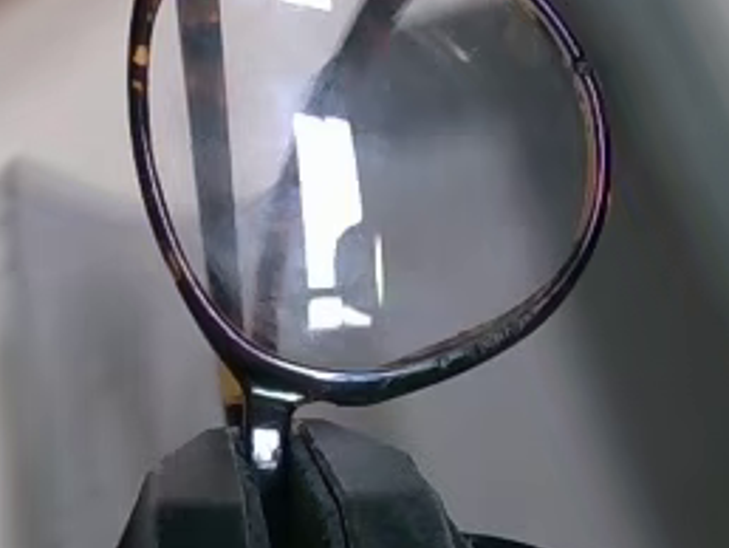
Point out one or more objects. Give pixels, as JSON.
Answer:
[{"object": "dark-rimmed glasses", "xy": [374, 153]}]

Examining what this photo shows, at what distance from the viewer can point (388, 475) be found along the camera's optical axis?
8.3 cm

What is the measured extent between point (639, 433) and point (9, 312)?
11.6 cm

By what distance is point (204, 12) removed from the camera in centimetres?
12.8

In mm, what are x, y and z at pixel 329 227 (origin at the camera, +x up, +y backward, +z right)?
(5, -123, -4)

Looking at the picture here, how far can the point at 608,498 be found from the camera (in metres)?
0.17

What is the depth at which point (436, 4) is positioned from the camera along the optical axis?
13.4 centimetres

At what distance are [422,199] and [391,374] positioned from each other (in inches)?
0.87

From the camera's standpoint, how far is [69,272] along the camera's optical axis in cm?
20.9

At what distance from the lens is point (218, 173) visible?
12.3cm

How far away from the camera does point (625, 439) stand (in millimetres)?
169

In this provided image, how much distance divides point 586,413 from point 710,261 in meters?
0.03

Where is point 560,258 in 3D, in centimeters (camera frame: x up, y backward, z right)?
(0.1, -12.7, 2.1)

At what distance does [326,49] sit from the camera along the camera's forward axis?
5.14 inches
